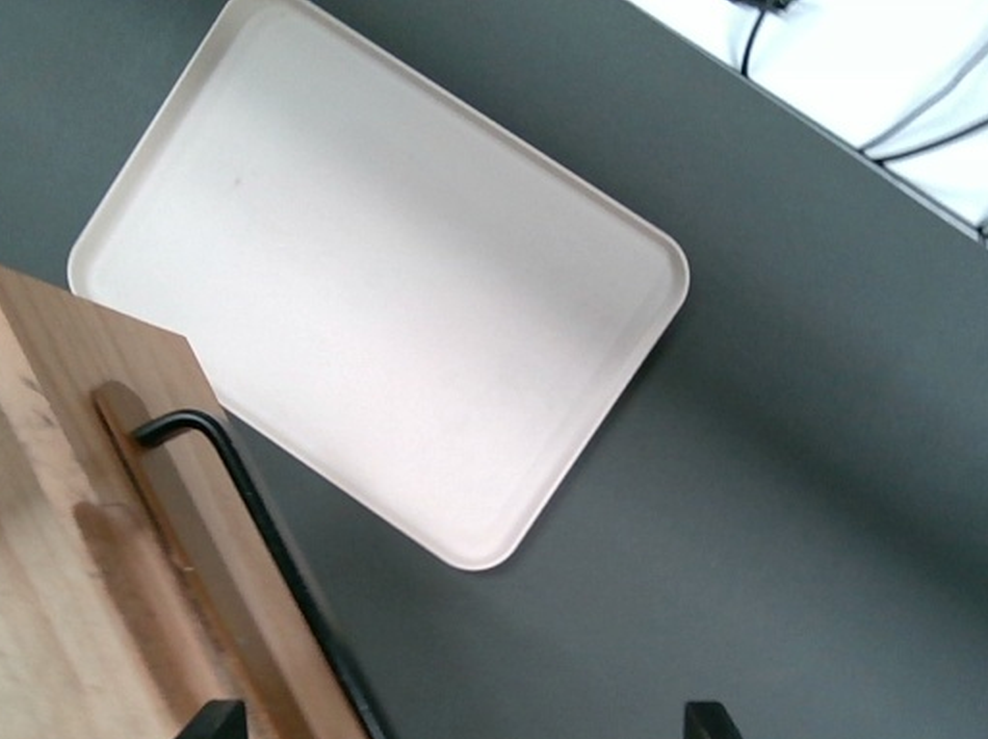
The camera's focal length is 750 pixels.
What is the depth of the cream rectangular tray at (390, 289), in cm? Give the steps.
Physical size ~ 38.8 cm
Edge pixels: (149, 127), (597, 426)
Apparent size = sqrt((597 - 149)**2 + (426 - 127)**2) = 539 px
Depth = focal length * physical size / apparent size = 750 * 38.8 / 539 = 54.0 cm
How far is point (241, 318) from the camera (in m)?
0.532
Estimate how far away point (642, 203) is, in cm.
51.6
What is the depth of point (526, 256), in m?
0.520
